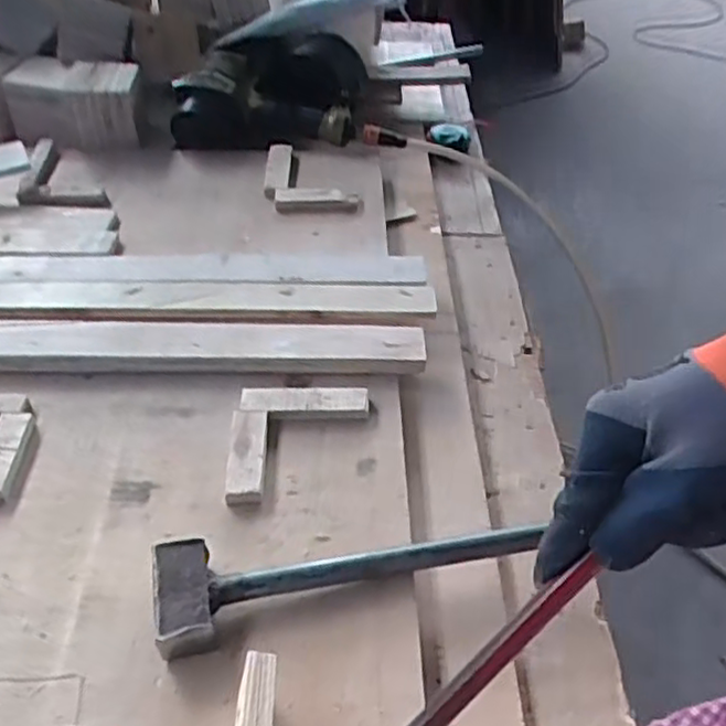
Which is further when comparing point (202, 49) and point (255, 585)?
point (202, 49)

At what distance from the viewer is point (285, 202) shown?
3.164 feet

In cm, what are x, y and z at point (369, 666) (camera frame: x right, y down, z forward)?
(0.4, 21.7, 55.2)

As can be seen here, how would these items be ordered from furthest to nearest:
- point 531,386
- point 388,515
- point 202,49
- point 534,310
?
point 534,310 → point 202,49 → point 531,386 → point 388,515

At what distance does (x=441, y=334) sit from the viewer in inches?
33.03

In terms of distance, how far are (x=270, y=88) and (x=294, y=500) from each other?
0.668m

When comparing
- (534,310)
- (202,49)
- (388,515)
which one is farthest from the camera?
(534,310)

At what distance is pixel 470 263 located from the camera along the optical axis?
0.997m

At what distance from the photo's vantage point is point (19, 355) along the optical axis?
74.5 cm

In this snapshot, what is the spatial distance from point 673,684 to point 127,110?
48.88 inches

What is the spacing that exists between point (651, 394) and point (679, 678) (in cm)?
119.1

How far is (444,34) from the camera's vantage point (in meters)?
1.461

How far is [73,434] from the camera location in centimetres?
70.5

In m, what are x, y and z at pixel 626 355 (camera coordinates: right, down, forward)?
(0.848, -0.023, 2.486)

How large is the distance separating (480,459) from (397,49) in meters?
0.871

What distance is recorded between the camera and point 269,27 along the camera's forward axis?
3.353 feet

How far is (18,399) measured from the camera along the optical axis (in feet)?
2.367

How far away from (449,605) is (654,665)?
87.9 cm

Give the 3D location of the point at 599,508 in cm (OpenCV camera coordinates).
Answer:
(10.1, 6.2, 32.9)

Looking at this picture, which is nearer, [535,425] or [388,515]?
[388,515]

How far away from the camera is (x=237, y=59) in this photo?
1074mm

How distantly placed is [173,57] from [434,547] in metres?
0.911

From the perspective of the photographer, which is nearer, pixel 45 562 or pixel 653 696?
pixel 45 562
